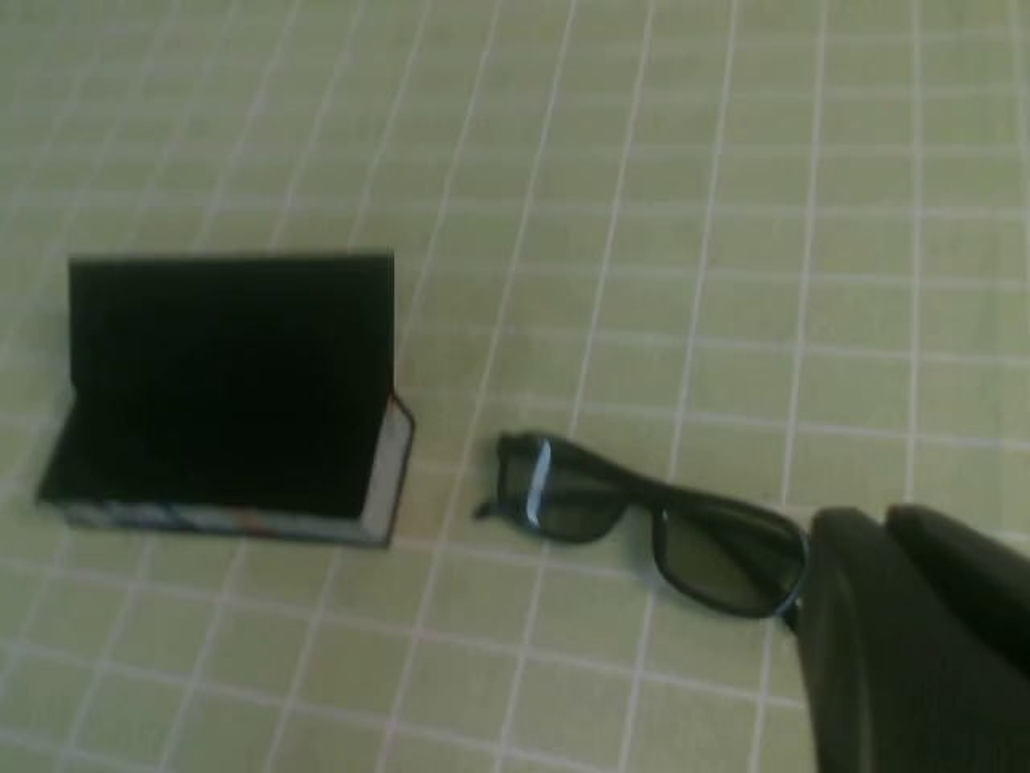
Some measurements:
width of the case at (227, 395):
16.1 centimetres.
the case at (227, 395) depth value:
45.5 centimetres.
